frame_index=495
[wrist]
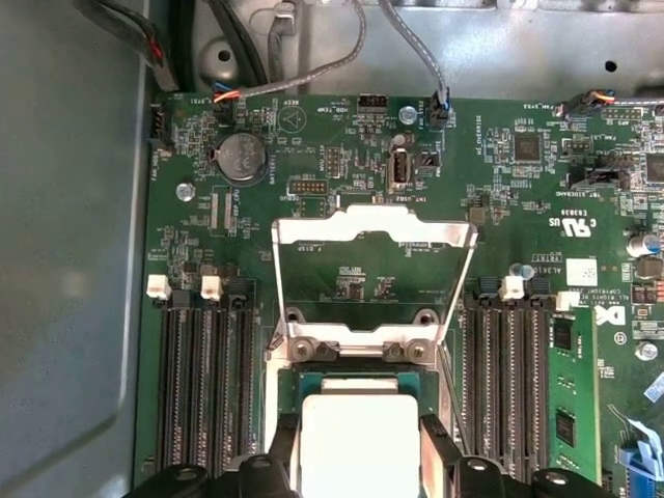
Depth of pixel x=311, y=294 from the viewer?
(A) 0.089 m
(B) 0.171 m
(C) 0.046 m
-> B
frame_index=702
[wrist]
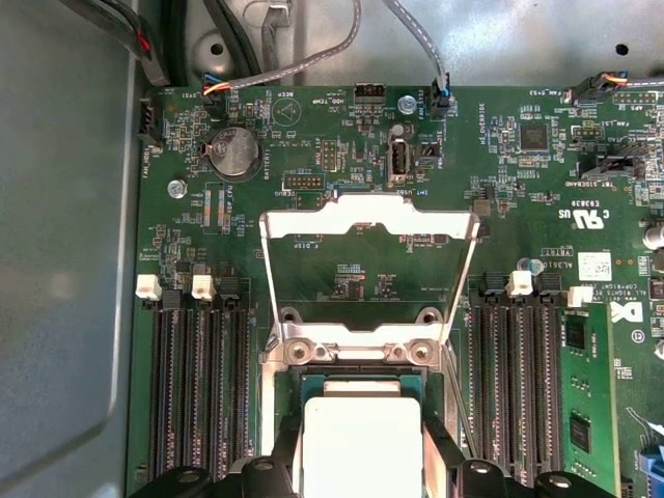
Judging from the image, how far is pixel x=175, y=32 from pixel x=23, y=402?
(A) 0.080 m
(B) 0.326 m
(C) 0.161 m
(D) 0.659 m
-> C
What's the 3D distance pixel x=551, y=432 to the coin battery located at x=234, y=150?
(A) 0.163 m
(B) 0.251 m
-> A
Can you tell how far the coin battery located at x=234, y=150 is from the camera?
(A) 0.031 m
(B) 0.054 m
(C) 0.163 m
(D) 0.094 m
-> C
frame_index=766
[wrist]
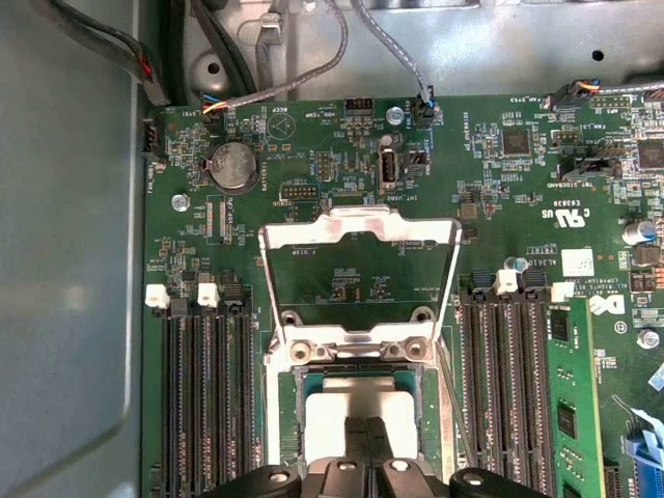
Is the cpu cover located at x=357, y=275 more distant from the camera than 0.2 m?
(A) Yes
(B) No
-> B
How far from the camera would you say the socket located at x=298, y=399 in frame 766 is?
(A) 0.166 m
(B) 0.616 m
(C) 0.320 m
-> A
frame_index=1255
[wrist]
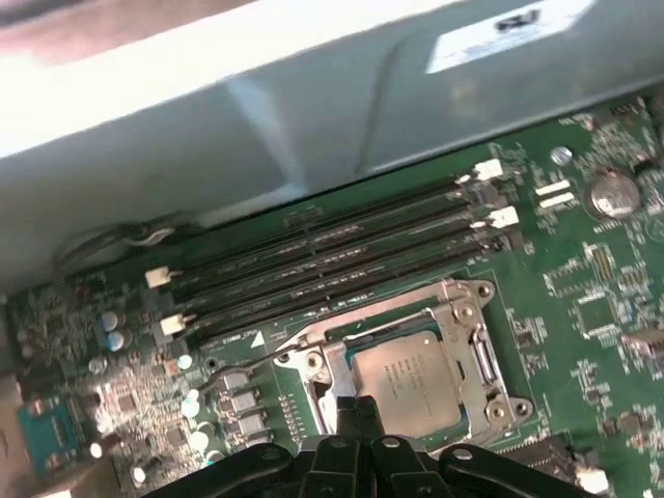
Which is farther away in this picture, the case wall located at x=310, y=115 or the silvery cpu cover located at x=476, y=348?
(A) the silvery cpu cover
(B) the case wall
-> A
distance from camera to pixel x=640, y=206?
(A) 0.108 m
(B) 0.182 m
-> B
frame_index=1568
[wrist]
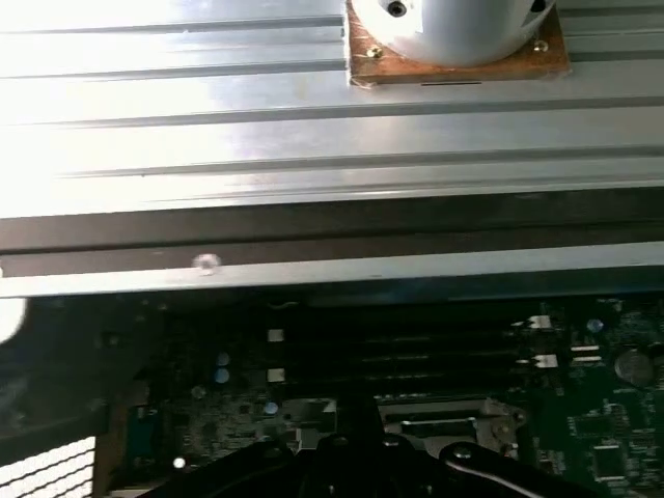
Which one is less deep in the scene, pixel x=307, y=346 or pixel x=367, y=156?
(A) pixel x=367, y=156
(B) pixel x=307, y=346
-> B
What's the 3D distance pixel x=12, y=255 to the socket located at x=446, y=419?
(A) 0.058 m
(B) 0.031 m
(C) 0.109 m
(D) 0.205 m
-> D
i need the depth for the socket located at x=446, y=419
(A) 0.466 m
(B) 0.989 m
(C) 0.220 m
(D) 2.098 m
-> C
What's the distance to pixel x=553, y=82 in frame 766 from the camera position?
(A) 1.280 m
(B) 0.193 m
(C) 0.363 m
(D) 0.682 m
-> B
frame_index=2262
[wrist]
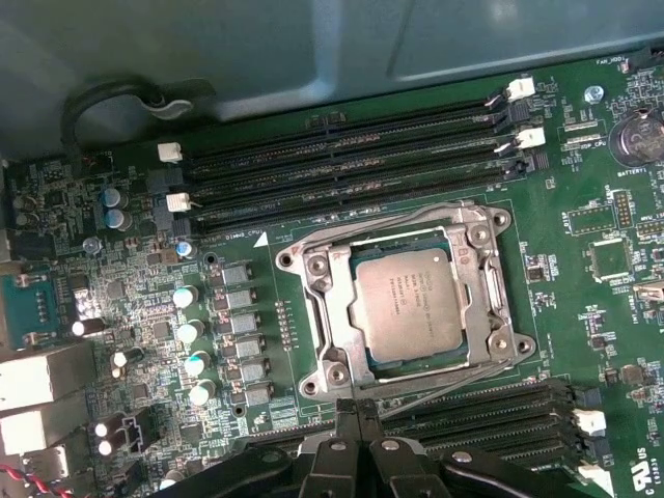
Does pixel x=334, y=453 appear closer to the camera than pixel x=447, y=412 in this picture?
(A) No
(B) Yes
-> B
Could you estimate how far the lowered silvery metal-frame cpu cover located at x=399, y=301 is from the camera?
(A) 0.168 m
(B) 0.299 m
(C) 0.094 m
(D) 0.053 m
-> A
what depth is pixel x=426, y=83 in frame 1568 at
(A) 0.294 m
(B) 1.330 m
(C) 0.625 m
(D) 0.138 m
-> A
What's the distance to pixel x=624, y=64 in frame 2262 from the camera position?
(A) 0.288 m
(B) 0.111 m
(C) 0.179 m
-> C
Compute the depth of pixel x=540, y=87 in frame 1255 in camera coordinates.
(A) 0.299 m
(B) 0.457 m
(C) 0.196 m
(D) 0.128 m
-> D
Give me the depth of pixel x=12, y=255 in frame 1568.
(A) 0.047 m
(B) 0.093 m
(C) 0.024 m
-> B
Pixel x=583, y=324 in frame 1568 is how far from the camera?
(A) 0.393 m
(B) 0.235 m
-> B
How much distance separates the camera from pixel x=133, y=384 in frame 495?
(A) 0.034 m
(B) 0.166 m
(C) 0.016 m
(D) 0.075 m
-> B
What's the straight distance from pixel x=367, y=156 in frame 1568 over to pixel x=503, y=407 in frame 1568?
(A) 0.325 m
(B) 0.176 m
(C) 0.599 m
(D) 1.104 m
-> B
